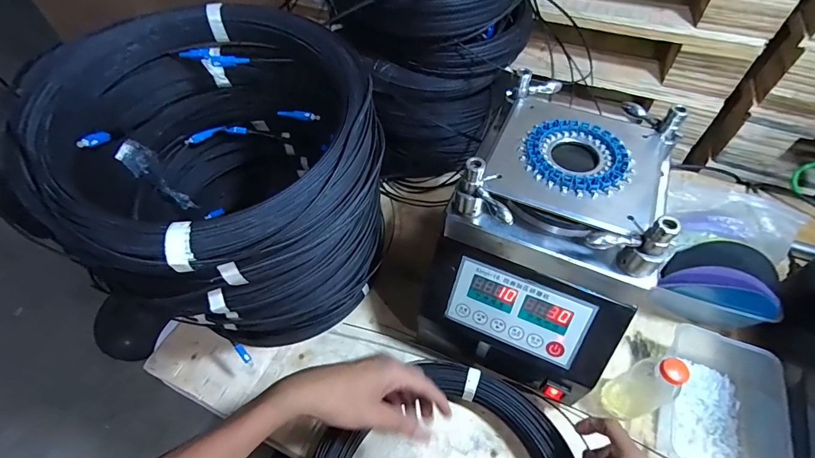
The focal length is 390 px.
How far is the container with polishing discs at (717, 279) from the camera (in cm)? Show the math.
Edge pixels: (650, 298), (779, 299)
True size: about 18.4 cm
Apparent size = sqrt((779 - 650)^2 + (299 - 298)^2) = 129 px
Distance = focal length * true size / apparent size = 390 * 18.4 / 129 = 55.6 cm
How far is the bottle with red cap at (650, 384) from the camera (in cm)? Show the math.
Edge pixels: (603, 409), (686, 363)
True size: about 11.3 cm
Apparent size = sqrt((686 - 603)^2 + (409 - 363)^2) = 95 px
Distance = focal length * true size / apparent size = 390 * 11.3 / 95 = 46.4 cm
